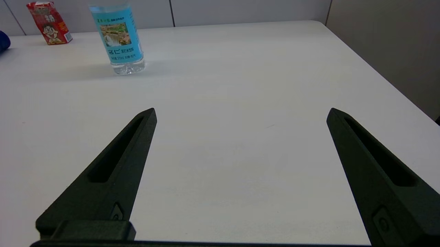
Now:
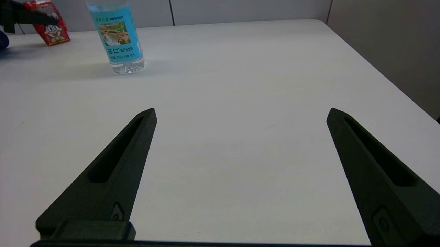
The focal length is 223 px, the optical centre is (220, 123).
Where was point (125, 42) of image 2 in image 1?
[126, 42]
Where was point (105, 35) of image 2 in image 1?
[106, 36]
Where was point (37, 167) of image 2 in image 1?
[37, 167]
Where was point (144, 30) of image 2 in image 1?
[145, 31]
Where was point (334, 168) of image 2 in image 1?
[334, 168]
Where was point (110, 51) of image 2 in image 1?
[111, 52]
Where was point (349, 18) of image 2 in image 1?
[348, 19]
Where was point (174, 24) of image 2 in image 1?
[174, 26]
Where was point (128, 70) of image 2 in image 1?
[129, 71]
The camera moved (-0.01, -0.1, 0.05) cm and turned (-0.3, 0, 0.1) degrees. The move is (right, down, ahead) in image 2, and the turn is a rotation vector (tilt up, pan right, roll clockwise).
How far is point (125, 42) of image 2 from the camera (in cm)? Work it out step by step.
In image 1: (126, 42)
Lens distortion: small
Corrected for the turn = (126, 42) rotated by (0.3, 0, -0.1) degrees = (126, 41)
Parallax in x = 126 - 125 = 1 px, too small to triangulate
Depth by eye ~ 35.3 cm
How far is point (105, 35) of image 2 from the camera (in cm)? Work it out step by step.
In image 1: (106, 36)
Lens distortion: small
Corrected for the turn = (106, 36) rotated by (0.3, 0, -0.1) degrees = (106, 35)
Parallax in x = 106 - 105 = 1 px, too small to triangulate
Depth by eye ~ 34.1 cm
